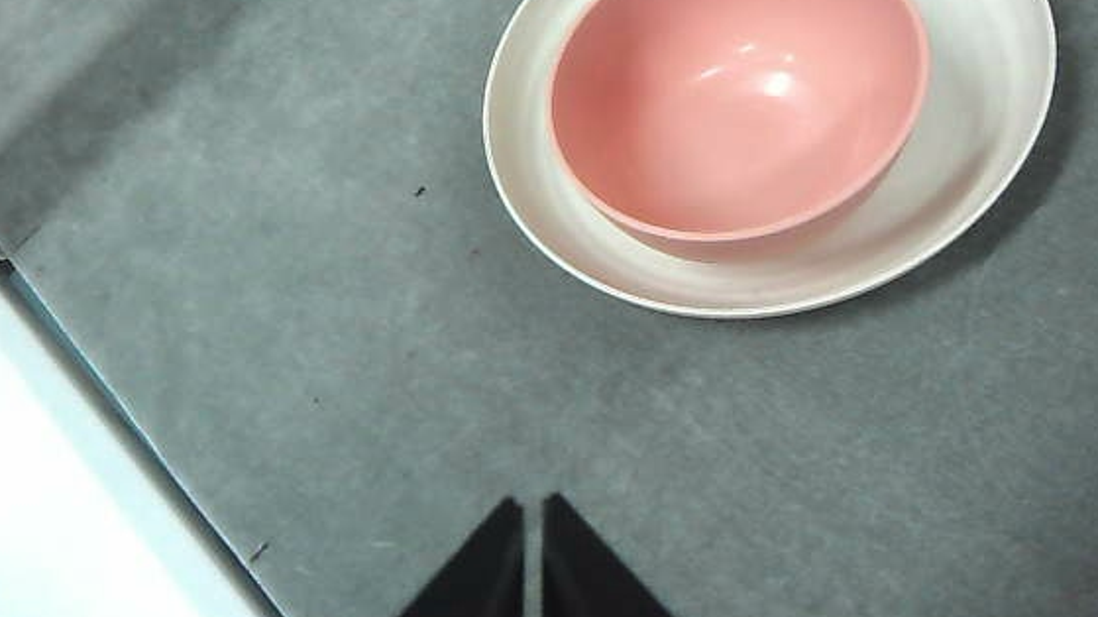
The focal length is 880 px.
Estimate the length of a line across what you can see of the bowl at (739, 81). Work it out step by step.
Actual size ≈ 12.3 cm
Edge pixels: (552, 85), (922, 85)
Size in pixels = 922 - 552 = 370 px
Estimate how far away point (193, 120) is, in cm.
43.6
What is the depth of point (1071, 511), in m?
0.26
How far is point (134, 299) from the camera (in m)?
0.40
